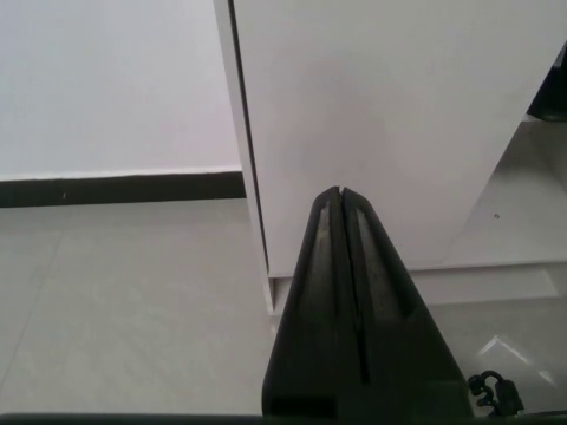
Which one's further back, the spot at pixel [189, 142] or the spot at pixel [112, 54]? The spot at pixel [189, 142], I'd say.
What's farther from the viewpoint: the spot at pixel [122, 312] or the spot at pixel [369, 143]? The farther one is the spot at pixel [122, 312].
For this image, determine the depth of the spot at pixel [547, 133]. Around 49.7 cm.
